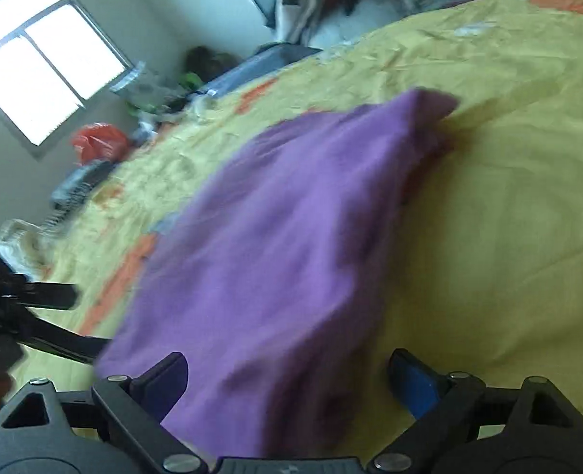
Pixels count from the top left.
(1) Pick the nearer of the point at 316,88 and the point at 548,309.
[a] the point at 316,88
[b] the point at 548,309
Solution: b
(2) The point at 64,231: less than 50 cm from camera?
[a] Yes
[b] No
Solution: b
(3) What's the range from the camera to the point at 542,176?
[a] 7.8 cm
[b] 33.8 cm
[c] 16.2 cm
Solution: c
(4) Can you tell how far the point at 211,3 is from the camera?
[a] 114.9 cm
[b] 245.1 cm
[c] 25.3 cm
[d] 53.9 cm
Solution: b
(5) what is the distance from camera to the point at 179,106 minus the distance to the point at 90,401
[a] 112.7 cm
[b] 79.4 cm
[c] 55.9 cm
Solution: a
